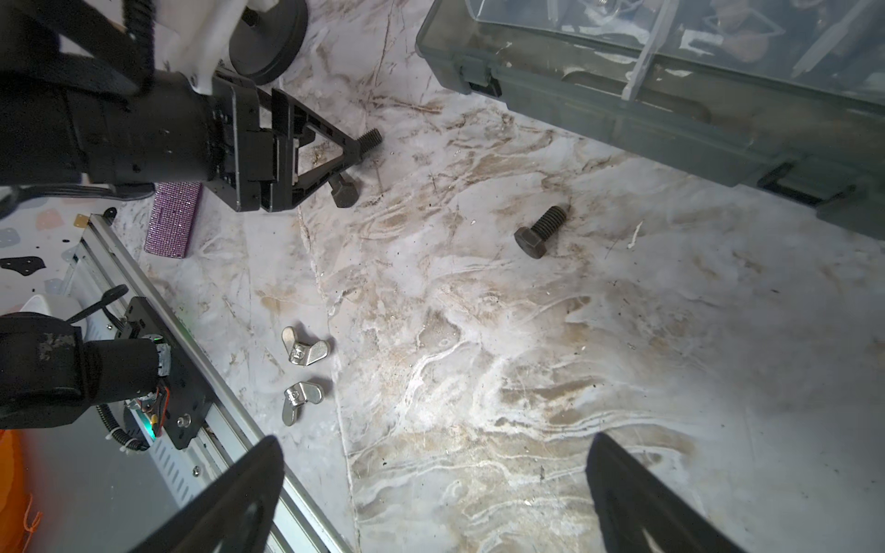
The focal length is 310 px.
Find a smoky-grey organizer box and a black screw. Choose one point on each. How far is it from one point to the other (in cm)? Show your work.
Smoky-grey organizer box: at (714, 106), depth ≈ 19.2 cm
Black screw: at (533, 237), depth ≈ 20.6 cm
Gap in the image plane ≈ 13.2 cm
Depth gap = 20.6 - 19.2 = 1.4 cm
Straight-line distance = sqrt(gap in the image plane^2 + depth gap^2) = sqrt(13.2^2 + 1.4^2) = 13.3 cm
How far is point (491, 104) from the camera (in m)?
0.253
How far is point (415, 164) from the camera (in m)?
0.274
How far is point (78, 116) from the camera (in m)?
0.139
